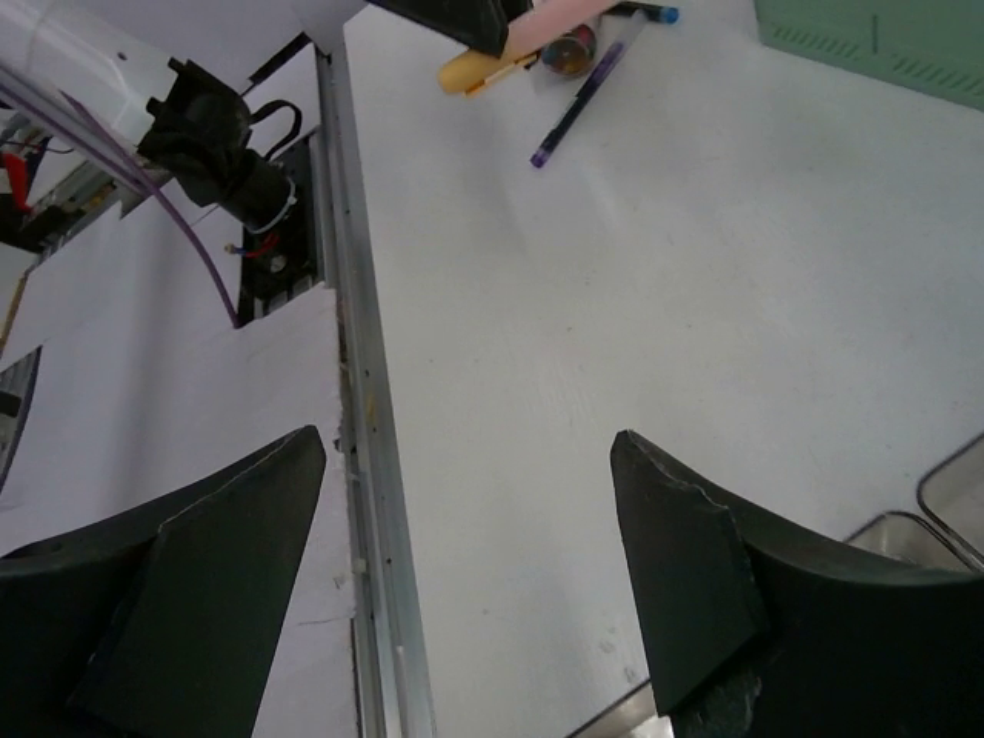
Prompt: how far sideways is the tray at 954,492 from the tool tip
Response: right 189 millimeters

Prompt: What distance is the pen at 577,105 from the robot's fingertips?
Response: 369 millimeters

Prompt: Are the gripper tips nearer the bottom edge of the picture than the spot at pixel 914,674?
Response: no

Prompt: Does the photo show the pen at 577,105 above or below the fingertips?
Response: above

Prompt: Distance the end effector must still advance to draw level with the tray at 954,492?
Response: 33 millimeters

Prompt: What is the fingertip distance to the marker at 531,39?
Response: 189 millimeters

